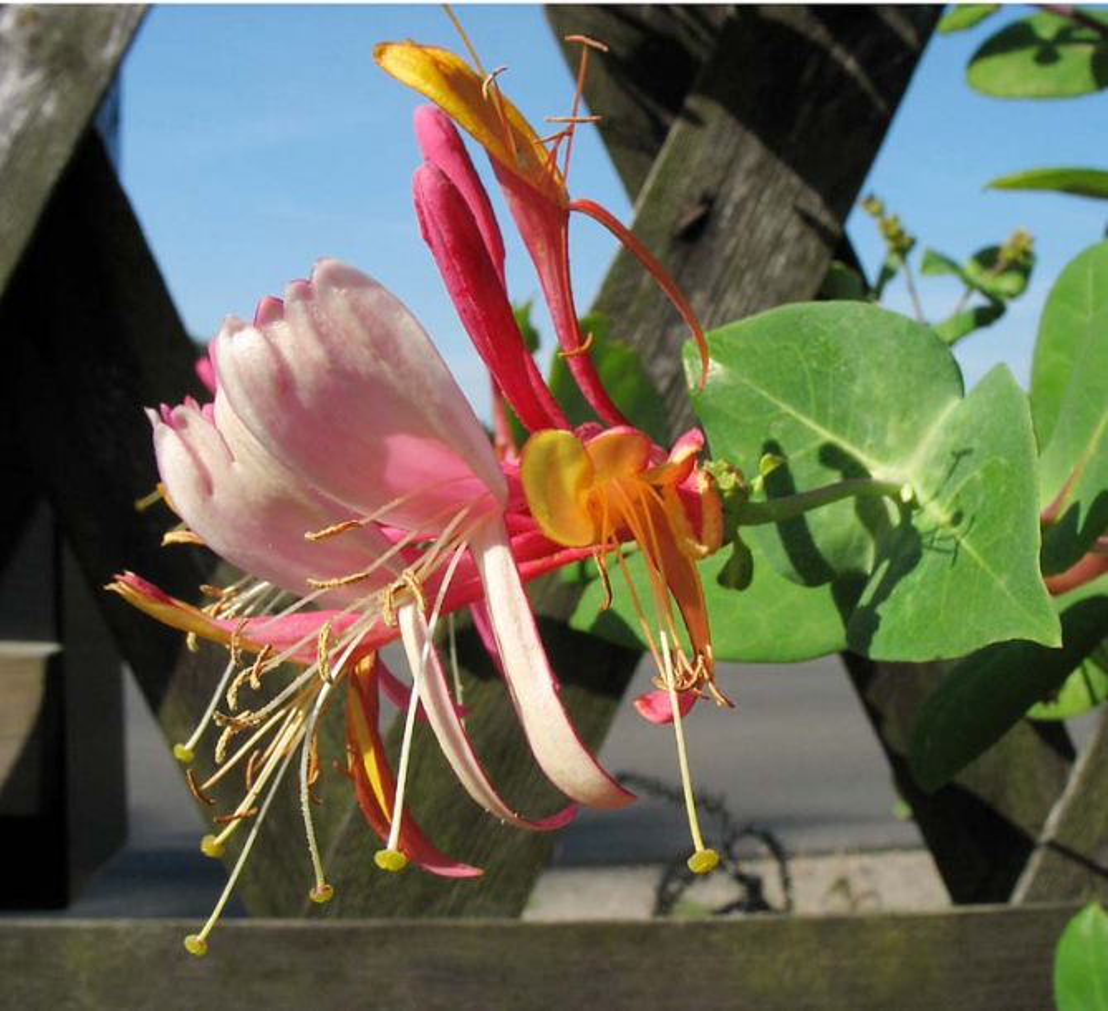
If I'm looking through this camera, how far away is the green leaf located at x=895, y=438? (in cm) 24.0 cm
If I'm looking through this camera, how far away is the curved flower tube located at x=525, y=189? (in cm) 20.0 cm
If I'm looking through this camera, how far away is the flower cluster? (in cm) 19.5 cm
